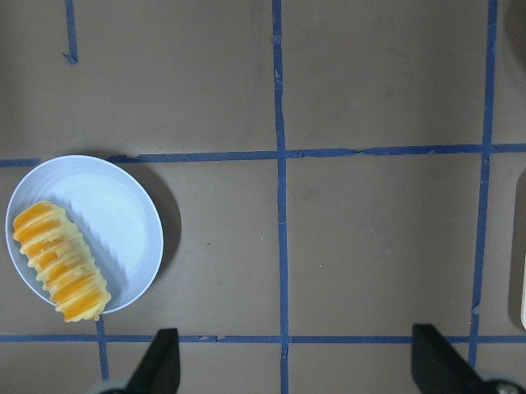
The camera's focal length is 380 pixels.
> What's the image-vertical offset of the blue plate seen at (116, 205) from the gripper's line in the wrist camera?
0.011 metres up.
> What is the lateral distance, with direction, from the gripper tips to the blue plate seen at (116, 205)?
0.201 metres left.
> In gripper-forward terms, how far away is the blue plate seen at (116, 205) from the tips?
0.326 metres.
